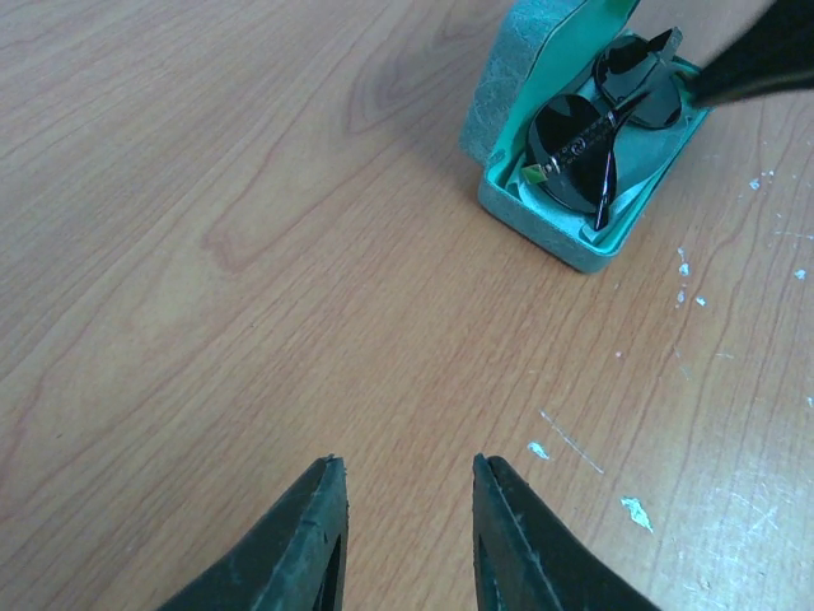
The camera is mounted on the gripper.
Q: Estimate the distance between the fingertips and the case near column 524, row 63.
A: about 14.1 centimetres
Q: Is the target, the lid, left or right of where the fingers are?
A: right
Q: My hand camera: how far up or down to the lid from my aim?
A: up: 8.7 centimetres
Q: how far do I still have to push forward to be even with the lid
A: about 11.5 centimetres
